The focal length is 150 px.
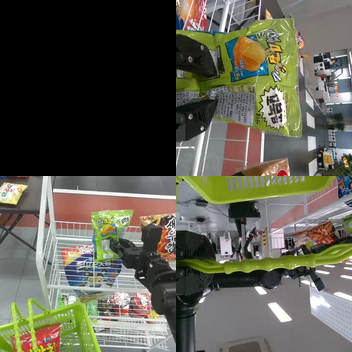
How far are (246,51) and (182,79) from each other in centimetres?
7.6

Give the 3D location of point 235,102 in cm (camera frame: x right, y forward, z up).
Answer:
(-3.1, 15.5, -1.6)

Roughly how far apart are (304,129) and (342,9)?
391.9 cm

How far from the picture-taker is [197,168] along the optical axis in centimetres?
23.7

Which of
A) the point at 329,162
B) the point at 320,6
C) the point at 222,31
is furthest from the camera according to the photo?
the point at 329,162

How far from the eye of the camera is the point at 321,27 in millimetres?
1736

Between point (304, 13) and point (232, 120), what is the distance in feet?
5.845

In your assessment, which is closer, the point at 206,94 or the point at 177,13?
the point at 206,94

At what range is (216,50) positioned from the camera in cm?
15.8

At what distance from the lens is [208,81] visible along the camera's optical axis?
16.1cm

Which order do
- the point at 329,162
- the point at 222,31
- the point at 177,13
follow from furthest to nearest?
the point at 329,162
the point at 222,31
the point at 177,13

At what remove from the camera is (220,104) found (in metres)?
0.164

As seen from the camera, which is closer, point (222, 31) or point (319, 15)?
point (222, 31)

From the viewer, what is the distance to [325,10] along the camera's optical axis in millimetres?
1548

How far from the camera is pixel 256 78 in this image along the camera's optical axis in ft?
0.467

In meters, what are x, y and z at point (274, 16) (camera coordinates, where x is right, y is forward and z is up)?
(0.087, 1.203, 0.607)

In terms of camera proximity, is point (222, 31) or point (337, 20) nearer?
point (222, 31)

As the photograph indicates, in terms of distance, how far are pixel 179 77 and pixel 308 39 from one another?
2.011 meters

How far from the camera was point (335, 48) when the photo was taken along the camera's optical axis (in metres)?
1.977

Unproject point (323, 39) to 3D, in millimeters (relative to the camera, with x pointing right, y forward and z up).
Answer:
(777, 1877, 645)

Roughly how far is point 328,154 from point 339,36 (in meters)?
5.974

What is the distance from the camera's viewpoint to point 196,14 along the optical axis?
0.284m

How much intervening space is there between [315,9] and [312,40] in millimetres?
436
